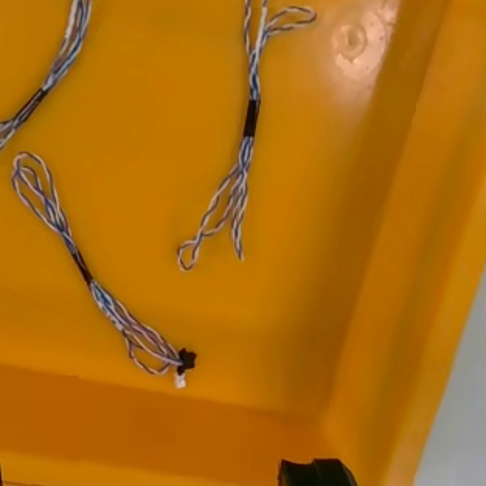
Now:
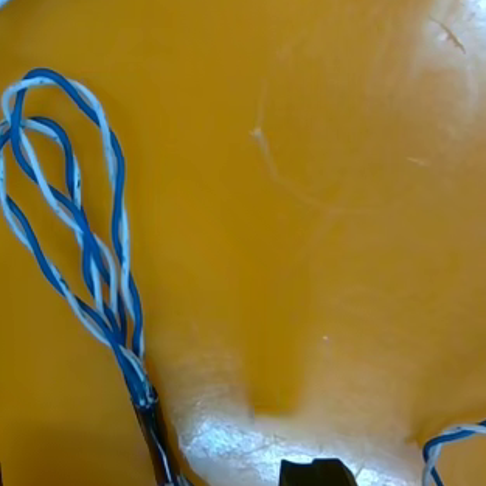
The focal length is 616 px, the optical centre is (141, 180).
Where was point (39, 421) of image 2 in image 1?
[43, 272]
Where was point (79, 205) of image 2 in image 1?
[41, 190]
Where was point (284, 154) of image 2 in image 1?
[97, 162]
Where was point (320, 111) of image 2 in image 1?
[103, 147]
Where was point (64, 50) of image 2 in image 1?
[28, 146]
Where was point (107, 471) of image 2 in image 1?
[71, 288]
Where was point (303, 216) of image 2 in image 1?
[108, 179]
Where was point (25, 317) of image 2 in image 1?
[31, 232]
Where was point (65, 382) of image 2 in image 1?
[49, 254]
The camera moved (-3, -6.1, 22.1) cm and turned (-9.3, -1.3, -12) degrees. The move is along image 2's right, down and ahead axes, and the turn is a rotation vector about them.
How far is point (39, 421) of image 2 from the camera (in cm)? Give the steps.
In image 1: (43, 272)
Lens distortion: small
Without the rotation = (43, 272) rotated by (9.3, 1.3, 12) degrees = (52, 151)
Parallax in y = 151 - 421 = -270 px
Pixels from centre = 151 - 180 = -29 px
Depth = (focal length * move down - pixels from centre * move ahead) / parallax = (616 * (-6.1) - (-29) * 22.1) / (-270) = (-3757.6 - (-640.9)) / (-270) = -3116.7 / (-270) = 11.5 cm
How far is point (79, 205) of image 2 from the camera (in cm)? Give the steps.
In image 1: (41, 190)
Lens distortion: small
Without the rotation = (41, 190) rotated by (9.3, 1.3, 12) degrees = (65, 70)
Parallax in y = 70 - 205 = -135 px
Pixels from centre = 70 - 180 = -110 px
Depth = (focal length * move down - pixels from centre * move ahead) / parallax = (616 * (-6.1) - (-110) * 22.1) / (-135) = (-3757.6 - (-2431)) / (-135) = -1326.6 / (-135) = 9.8 cm
